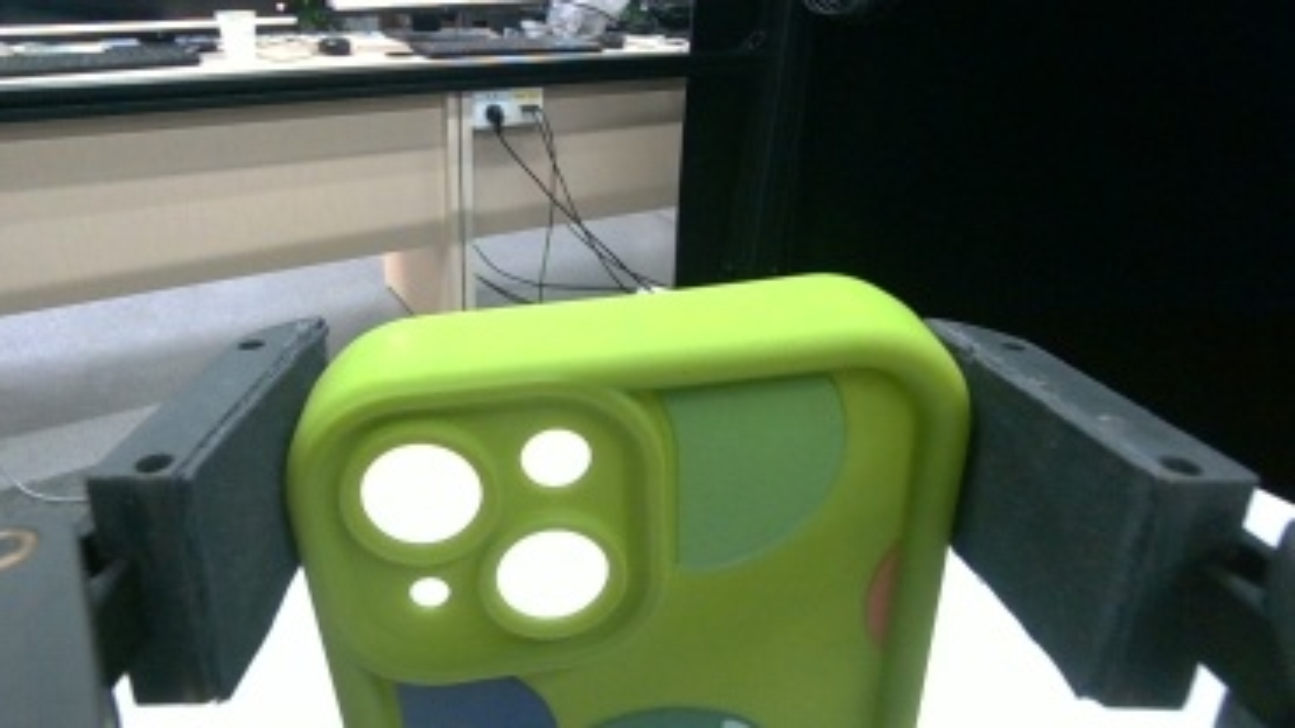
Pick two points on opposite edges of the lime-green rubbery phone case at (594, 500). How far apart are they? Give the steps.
Real size ≈ 7.6 cm
Edge pixels: (288, 500), (953, 500)
Size in pixels = 953 - 288 = 665 px
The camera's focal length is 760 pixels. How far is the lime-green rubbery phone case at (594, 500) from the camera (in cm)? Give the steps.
Depth = focal length · real size / size in pixels = 760 · 7.6 / 665 = 8.7 cm
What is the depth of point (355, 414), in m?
0.080
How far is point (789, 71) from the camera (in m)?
1.386
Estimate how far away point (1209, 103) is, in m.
0.899
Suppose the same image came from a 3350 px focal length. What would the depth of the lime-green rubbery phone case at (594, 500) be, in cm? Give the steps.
Depth = focal length · real size / size in pixels = 3350 · 7.6 / 665 = 38.3 cm
